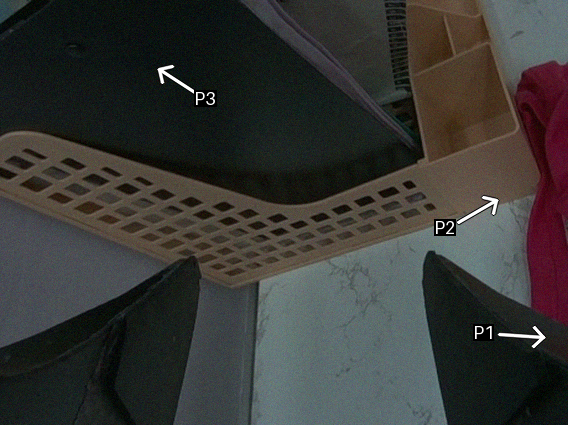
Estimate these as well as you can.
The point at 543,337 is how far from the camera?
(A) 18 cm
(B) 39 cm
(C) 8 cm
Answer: C
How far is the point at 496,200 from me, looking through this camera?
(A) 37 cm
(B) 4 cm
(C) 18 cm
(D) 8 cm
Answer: A
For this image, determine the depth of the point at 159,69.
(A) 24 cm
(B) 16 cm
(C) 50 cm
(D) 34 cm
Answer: A
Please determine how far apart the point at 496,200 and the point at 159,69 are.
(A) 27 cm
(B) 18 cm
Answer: A
